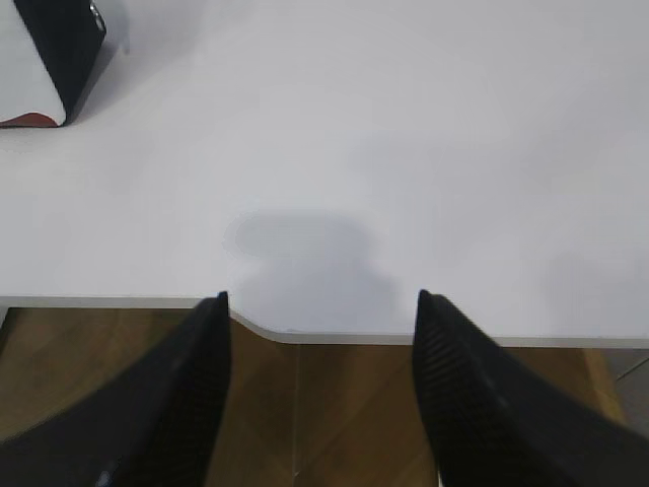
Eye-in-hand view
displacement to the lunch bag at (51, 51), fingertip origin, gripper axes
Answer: 206 mm left, then 34 mm up, then 321 mm forward
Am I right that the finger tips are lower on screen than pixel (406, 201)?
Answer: yes
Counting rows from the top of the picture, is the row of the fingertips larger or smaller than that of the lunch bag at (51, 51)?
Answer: larger
